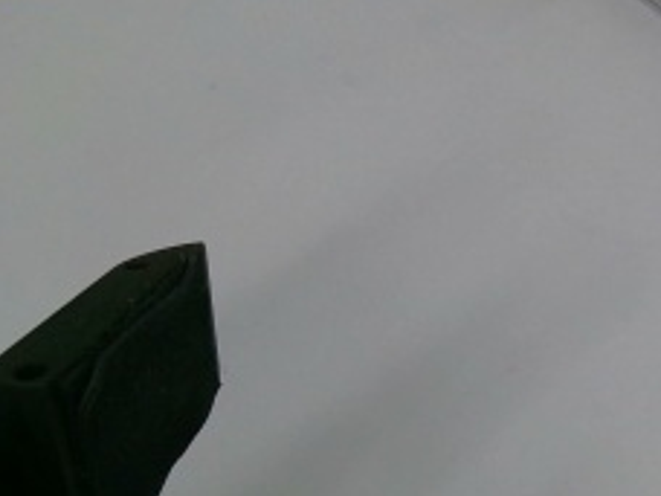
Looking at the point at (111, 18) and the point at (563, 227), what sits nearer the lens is the point at (563, 227).
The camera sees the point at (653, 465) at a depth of 22.2 cm.
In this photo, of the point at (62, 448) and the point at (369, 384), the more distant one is the point at (369, 384).
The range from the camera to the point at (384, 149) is 29.7 cm.
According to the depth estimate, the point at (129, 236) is 27.4 cm from the camera.
